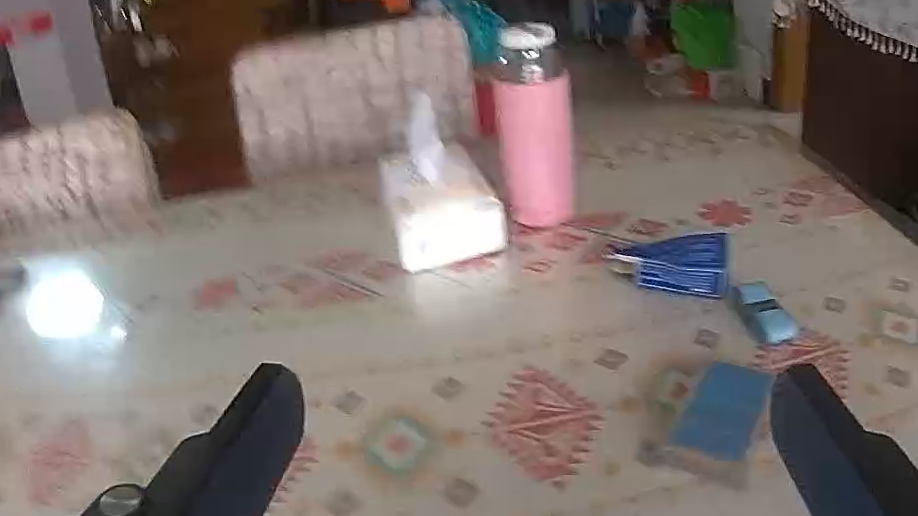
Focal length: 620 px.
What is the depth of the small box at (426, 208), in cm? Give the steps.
True size: about 9.3 cm
Edges: (390, 218), (493, 191)
Size in pixels = sqrt((493 - 390)^2 + (218 - 191)^2) = 106 px
Depth = focal length * true size / size in pixels = 620 * 9.3 / 106 = 54.4 cm
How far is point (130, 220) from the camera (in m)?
0.682
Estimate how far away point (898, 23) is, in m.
1.294
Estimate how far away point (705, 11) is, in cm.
313.7
